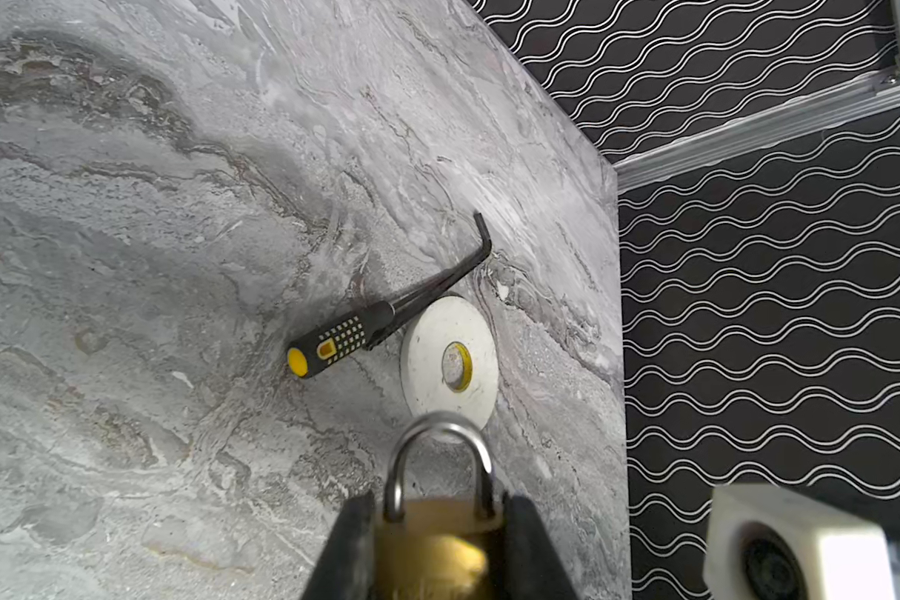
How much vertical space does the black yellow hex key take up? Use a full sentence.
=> As it sits, the black yellow hex key is 2.8 cm tall.
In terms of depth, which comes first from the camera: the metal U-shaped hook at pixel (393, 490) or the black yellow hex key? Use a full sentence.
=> Of the metal U-shaped hook at pixel (393, 490) and the black yellow hex key, the one in front from the camera's view is the metal U-shaped hook.
